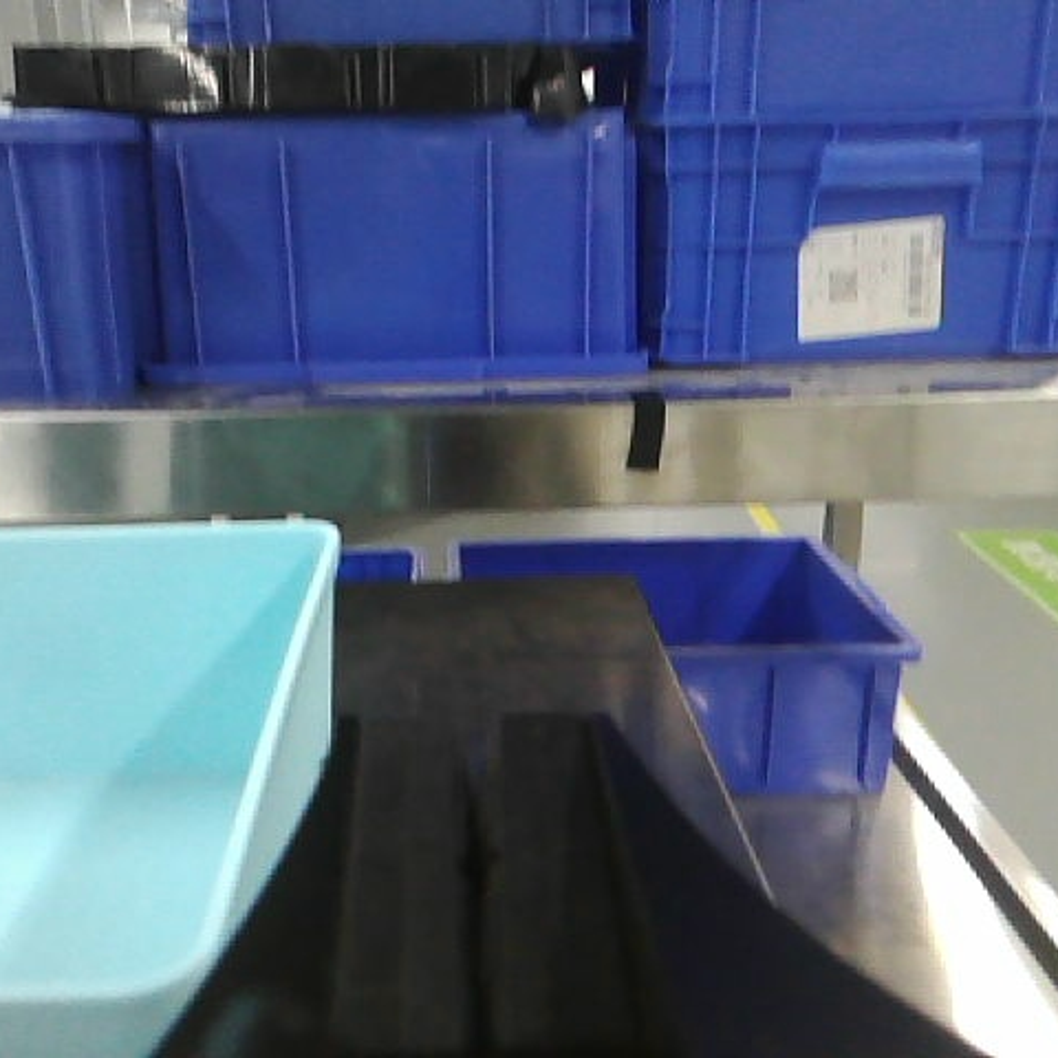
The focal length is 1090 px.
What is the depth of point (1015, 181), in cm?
76.3
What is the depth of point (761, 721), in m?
1.220
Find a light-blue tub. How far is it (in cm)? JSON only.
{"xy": [60, 732], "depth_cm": 42.0}
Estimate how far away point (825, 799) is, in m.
1.257
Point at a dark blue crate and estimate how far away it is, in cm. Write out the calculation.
Pixel: (369, 247)
Edges: (161, 253), (633, 243)
Span in the image = √((633 - 161)² + (253 - 243)²) = 472 px
True span ≈ 32.4 cm
Depth = focal length × true span / span in the image = 1090 × 32.4 / 472 = 74.8 cm
